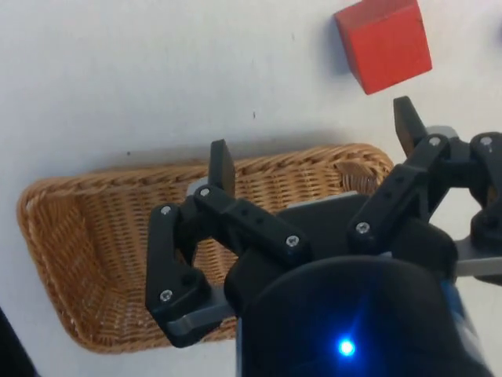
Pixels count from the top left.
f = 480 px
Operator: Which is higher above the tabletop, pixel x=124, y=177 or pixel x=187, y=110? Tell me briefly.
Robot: It's pixel x=124, y=177.
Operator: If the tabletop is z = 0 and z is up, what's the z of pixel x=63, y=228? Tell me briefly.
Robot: It's 3.7cm up.
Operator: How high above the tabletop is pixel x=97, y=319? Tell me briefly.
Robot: Its height is 4.7cm.
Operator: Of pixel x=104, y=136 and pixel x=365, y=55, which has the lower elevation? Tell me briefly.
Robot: Pixel x=104, y=136 is lower.
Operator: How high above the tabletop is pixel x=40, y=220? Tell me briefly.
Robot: Its height is 5.6cm.
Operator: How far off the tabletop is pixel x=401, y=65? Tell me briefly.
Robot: Its height is 5.1cm.
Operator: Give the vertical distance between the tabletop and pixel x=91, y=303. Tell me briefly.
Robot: It's 4.1cm up.
